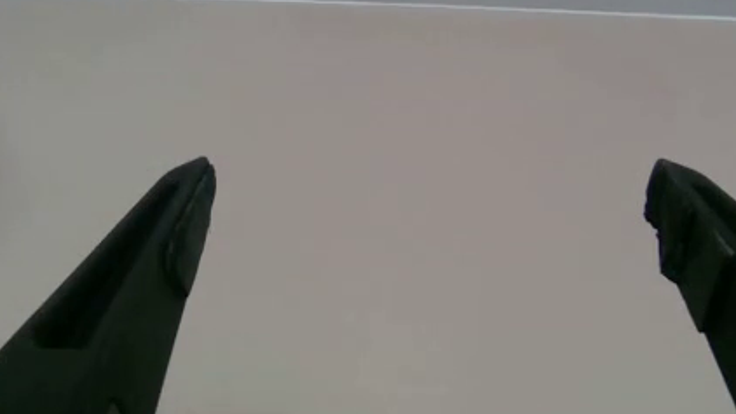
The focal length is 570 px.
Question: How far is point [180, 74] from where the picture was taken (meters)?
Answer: 0.547 meters.

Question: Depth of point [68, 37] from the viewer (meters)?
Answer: 0.615 meters.

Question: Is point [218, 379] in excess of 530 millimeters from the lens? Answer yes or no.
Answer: No.

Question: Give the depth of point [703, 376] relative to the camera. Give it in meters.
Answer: 0.292 meters.

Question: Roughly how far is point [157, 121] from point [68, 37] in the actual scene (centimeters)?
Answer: 21.9 centimeters.

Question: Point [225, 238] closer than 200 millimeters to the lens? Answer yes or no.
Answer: No.

